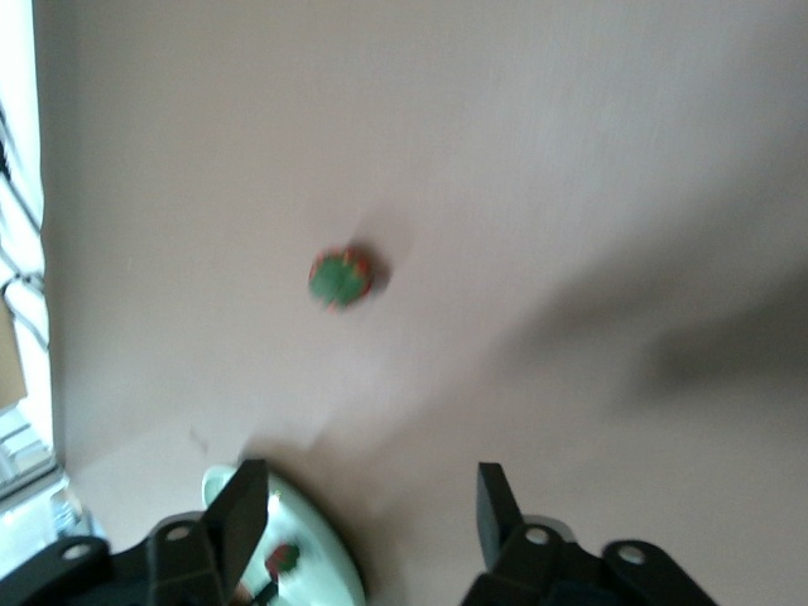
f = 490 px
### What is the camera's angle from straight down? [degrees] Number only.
43

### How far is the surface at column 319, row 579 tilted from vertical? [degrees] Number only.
86

